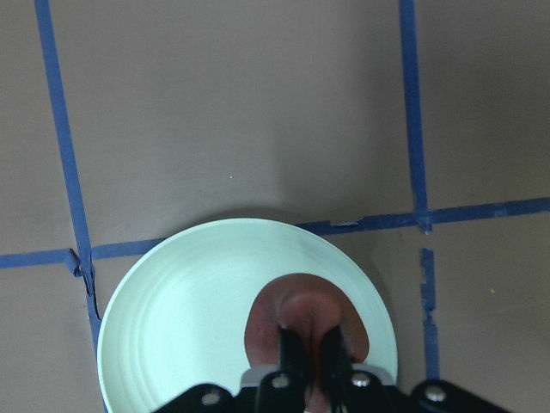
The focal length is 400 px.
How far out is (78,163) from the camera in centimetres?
27.9

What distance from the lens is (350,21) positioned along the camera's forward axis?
26.2 cm

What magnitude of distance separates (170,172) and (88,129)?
2.53 inches

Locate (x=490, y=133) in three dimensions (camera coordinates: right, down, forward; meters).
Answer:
(0.142, -0.050, 0.266)

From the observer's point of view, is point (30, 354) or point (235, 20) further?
point (30, 354)

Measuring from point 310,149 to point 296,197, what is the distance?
0.034m

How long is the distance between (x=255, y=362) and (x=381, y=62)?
0.674 feet

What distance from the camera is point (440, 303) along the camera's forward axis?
0.920ft

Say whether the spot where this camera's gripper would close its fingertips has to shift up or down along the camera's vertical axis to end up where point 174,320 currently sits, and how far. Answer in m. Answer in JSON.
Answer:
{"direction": "down", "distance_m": 0.022}

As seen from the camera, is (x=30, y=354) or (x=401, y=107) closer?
(x=401, y=107)

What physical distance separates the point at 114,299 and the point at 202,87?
15.2 centimetres

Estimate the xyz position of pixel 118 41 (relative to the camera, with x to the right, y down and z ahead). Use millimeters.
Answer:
(-107, -112, 269)

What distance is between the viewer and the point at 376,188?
10.76 inches

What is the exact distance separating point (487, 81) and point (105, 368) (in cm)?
31.9

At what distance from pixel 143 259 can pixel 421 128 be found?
0.202m

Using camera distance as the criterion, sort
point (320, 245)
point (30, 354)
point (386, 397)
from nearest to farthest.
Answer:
point (386, 397), point (320, 245), point (30, 354)

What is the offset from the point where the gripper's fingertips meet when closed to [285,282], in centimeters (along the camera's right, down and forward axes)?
(-0.9, -2.6, 0.8)

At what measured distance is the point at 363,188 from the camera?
0.274 meters

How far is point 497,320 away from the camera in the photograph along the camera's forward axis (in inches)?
11.04

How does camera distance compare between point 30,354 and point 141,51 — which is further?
point 30,354

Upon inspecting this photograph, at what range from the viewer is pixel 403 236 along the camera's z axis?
0.906ft

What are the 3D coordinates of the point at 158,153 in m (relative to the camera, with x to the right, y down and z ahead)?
(-0.082, -0.038, 0.277)

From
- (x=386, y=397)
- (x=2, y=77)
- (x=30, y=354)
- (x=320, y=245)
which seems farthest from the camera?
(x=30, y=354)

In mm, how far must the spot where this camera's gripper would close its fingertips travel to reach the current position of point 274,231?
107

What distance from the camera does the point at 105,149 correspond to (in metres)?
0.277

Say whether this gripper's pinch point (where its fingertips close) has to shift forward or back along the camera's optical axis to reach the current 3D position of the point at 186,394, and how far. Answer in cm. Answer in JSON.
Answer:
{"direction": "back", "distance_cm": 5.1}

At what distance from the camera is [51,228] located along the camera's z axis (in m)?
0.286
